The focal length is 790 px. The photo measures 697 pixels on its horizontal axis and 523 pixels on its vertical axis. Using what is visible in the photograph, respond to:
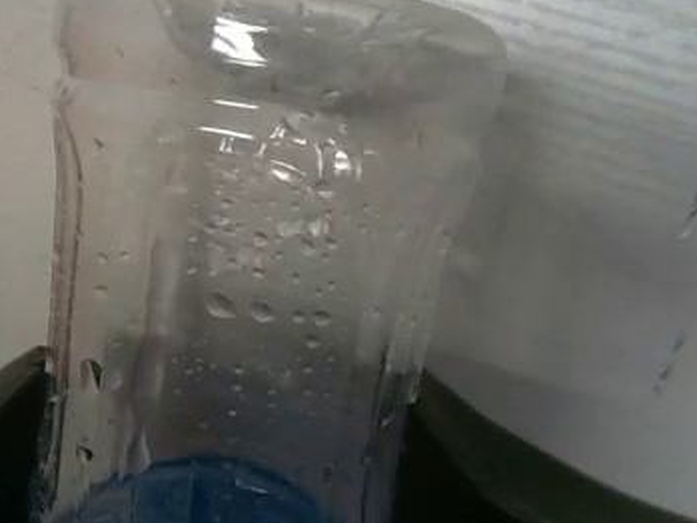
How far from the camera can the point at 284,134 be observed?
13.4cm

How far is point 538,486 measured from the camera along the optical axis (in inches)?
3.36

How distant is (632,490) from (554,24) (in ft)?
0.290

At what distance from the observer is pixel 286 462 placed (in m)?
0.128

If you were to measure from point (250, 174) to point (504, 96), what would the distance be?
4.8cm

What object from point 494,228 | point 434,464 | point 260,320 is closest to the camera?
point 434,464

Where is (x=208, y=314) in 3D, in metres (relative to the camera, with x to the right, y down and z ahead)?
(-0.023, 0.009, 0.129)

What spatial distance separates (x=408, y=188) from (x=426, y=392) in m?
0.038

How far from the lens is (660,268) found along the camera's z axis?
147 mm

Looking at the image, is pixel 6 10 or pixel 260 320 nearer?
pixel 260 320

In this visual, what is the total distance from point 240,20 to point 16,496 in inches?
3.46

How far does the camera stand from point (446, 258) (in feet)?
0.497

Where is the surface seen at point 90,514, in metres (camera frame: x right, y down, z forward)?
(-0.036, 0.036, 0.107)

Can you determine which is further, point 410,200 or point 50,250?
point 50,250

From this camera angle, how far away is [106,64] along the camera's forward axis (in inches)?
5.72

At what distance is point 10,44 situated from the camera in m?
0.155

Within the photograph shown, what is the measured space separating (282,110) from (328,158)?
0.012 metres

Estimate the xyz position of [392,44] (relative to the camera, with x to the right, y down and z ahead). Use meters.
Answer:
(0.007, -0.038, 0.138)

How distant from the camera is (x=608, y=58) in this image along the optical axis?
141 millimetres

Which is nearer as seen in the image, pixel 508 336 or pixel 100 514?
pixel 100 514

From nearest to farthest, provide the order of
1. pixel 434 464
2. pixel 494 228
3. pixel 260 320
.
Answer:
pixel 434 464 < pixel 260 320 < pixel 494 228

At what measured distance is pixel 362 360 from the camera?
134 mm

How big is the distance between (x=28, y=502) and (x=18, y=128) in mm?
80
